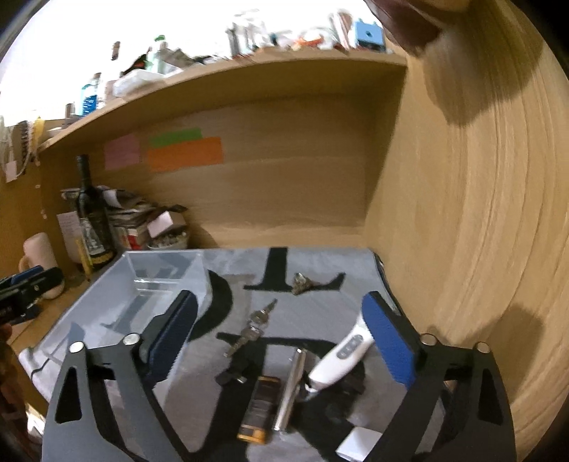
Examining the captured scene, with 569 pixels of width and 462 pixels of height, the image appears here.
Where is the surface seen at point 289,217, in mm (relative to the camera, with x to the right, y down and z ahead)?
(25, -42, 501)

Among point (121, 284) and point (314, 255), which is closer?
point (121, 284)

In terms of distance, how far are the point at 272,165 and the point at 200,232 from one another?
24.6 cm

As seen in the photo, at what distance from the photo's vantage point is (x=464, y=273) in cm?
14.2

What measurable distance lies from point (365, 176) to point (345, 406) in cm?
43.0

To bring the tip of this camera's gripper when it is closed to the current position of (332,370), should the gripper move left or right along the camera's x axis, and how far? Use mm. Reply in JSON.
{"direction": "right", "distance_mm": 55}

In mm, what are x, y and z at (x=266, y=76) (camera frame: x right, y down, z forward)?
(-16, -227, 252)

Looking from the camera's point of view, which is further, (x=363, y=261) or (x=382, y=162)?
(x=363, y=261)

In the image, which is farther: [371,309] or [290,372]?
[290,372]

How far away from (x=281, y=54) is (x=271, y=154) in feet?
0.856

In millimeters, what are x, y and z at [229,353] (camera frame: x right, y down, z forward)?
(-59, 144, 236)

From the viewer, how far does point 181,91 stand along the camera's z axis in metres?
0.252

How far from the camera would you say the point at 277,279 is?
384 millimetres

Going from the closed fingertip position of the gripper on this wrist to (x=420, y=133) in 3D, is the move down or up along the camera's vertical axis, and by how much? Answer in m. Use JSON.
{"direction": "up", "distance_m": 0.158}

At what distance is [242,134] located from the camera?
0.438 metres

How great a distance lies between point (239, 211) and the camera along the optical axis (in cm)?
50.7

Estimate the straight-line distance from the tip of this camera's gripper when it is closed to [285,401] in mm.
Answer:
128

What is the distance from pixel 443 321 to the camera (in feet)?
0.540

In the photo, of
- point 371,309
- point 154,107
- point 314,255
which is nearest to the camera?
point 371,309

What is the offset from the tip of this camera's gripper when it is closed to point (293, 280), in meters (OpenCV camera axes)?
(0.024, 0.035, 0.219)

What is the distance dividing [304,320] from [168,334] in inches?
9.67

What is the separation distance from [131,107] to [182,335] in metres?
0.366

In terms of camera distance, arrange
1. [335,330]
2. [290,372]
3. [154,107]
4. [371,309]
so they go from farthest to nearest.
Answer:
1. [154,107]
2. [335,330]
3. [290,372]
4. [371,309]

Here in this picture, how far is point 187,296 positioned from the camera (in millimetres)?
90

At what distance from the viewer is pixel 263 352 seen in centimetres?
23.9

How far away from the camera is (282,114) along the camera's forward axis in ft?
1.356

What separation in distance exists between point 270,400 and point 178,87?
394 millimetres
